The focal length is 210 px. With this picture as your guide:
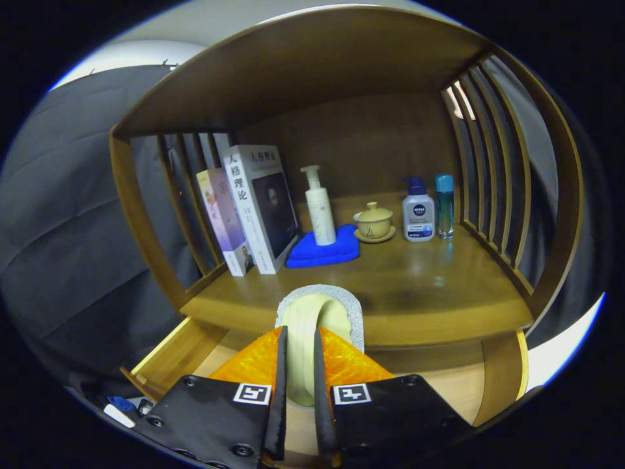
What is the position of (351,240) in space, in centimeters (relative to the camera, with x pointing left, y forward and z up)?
(-7.6, 40.9, -1.2)

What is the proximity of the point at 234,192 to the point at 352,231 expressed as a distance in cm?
26.3

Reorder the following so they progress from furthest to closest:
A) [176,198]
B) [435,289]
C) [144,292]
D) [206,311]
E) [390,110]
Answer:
[144,292]
[390,110]
[176,198]
[206,311]
[435,289]

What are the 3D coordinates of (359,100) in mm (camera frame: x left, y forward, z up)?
(-108, 385, 349)

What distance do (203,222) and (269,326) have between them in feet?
0.916

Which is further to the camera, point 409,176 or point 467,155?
point 409,176

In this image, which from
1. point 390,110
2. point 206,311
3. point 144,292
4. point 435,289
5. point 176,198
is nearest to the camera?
point 435,289

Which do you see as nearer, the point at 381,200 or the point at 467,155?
the point at 467,155

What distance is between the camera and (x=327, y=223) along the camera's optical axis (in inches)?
16.49

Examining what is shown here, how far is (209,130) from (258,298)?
45.4cm

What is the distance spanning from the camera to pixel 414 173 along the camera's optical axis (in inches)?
16.50

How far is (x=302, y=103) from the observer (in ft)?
1.314

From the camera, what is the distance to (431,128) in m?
0.359

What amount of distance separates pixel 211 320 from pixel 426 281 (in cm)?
32.3

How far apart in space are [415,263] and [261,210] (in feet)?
0.916

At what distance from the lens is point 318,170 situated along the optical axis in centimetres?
48.4

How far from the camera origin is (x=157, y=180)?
72.4cm

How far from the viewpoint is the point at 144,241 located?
10.37 inches

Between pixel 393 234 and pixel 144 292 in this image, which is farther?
pixel 144 292

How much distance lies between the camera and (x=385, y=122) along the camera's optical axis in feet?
1.282

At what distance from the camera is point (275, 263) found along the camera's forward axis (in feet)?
1.262

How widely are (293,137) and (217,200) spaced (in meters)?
0.261

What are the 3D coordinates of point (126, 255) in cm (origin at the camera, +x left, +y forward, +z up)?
(75.6, 62.0, -8.5)
